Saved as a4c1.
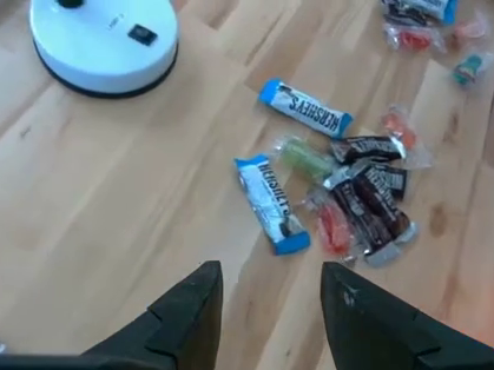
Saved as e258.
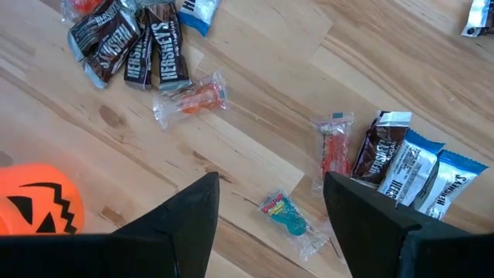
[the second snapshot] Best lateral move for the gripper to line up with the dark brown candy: left.
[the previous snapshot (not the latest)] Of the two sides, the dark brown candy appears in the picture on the right.
